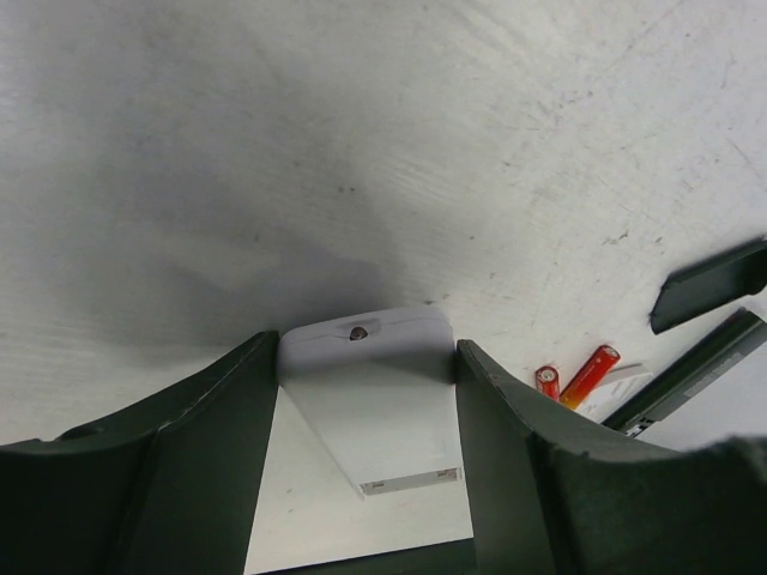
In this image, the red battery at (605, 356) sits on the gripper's right.
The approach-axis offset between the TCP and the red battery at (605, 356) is 5 cm.
